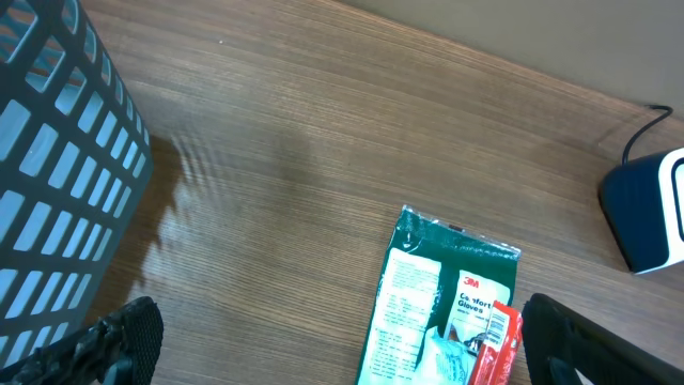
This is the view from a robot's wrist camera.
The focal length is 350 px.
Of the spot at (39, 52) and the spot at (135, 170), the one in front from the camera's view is the spot at (39, 52).
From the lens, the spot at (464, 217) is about 37.6 centimetres away.
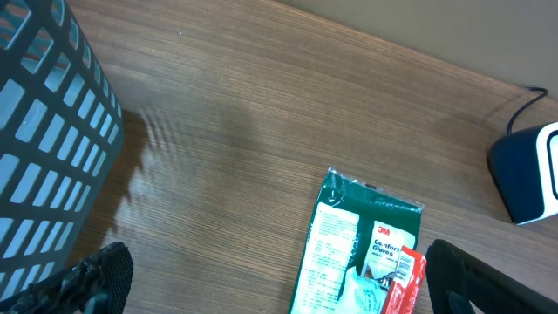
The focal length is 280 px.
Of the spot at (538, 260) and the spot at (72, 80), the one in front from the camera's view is the spot at (72, 80).
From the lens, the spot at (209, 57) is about 39.3 centimetres away.
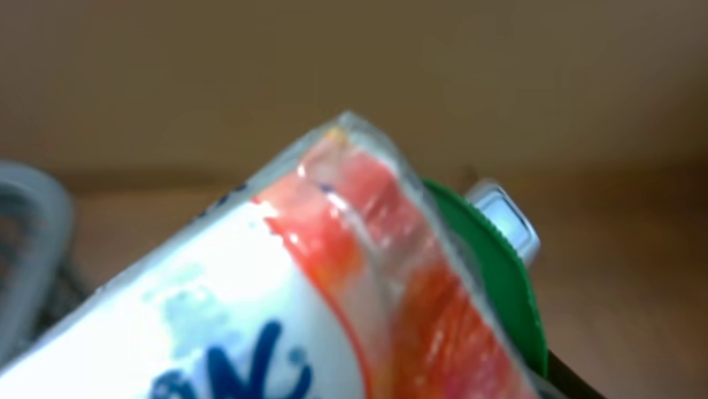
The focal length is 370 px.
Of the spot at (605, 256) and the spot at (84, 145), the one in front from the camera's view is the spot at (84, 145).
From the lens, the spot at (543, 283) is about 58.4 centimetres away.
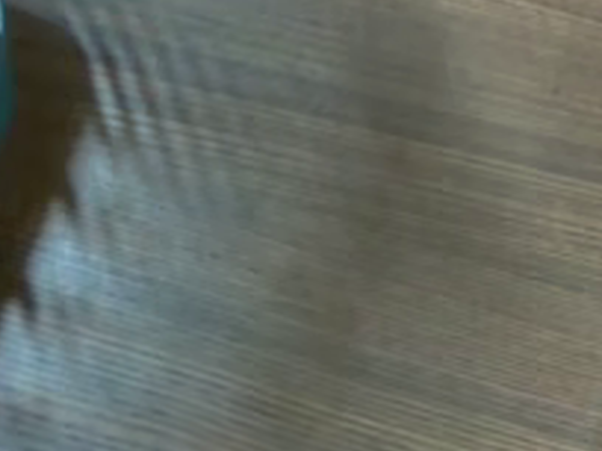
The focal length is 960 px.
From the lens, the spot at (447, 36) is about 36.9 centimetres away.
